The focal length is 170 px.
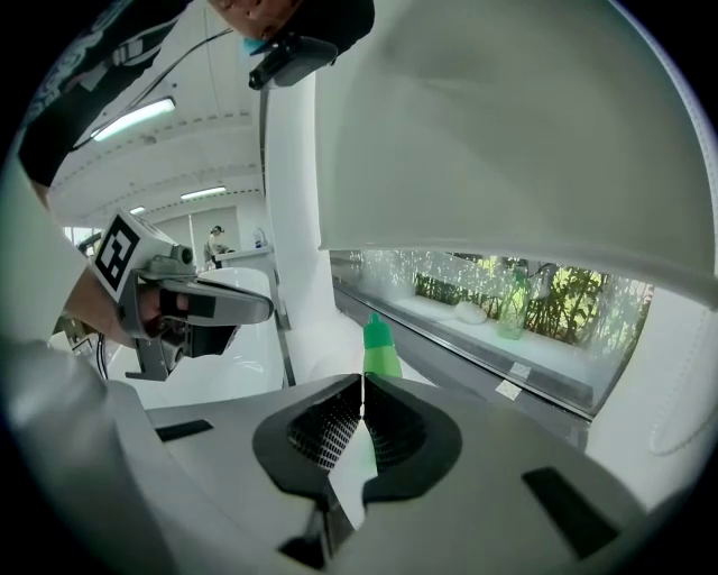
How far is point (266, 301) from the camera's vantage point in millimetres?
142

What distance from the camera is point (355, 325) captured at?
692 mm

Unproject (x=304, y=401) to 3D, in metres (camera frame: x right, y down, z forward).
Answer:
(-0.025, 0.052, 0.066)

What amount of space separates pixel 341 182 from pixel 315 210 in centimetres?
23.4

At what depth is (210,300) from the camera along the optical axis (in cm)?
9.8

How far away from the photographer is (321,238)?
0.643 metres

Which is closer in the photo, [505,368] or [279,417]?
[279,417]

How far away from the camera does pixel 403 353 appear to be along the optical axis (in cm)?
46.1

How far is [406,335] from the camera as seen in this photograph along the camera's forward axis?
0.503 meters

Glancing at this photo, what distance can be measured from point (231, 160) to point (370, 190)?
15.238 ft

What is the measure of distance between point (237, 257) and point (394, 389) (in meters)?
1.747

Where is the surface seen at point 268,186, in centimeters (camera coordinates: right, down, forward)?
(-34.8, -38.0, 54.1)

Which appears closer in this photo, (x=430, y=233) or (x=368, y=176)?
(x=430, y=233)

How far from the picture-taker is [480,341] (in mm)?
397

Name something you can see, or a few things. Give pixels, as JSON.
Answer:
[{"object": "cleaner bottle", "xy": [379, 346]}]

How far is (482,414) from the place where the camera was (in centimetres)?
4.8

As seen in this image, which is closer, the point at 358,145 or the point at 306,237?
the point at 358,145

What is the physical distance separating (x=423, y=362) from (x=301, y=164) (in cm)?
78.3
